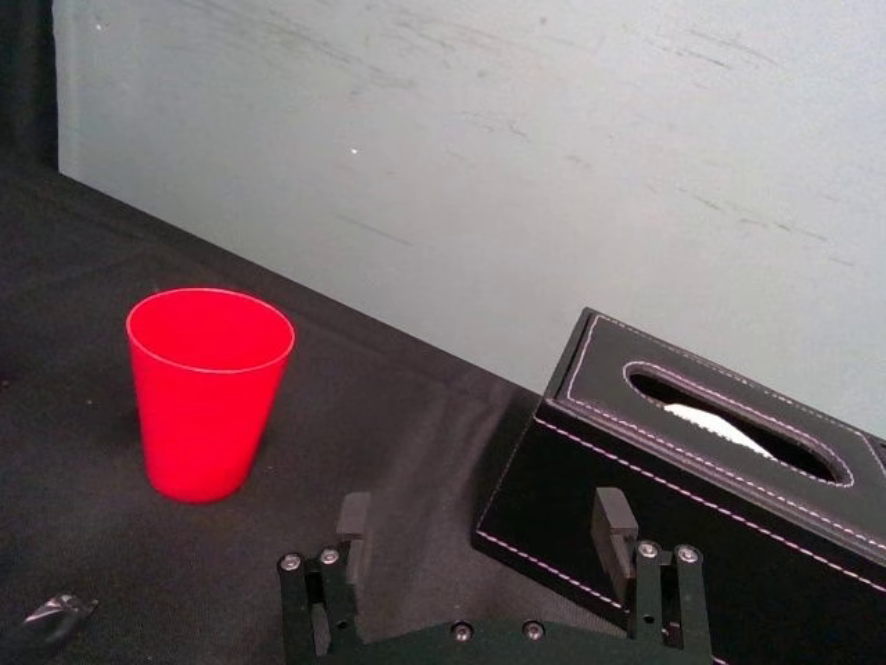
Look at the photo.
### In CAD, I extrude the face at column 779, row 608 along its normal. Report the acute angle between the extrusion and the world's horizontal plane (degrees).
0

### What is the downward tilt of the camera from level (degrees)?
28

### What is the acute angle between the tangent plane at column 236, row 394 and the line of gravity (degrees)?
7

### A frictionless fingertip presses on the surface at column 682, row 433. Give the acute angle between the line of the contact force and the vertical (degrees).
1

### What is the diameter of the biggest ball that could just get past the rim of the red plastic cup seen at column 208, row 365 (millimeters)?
62

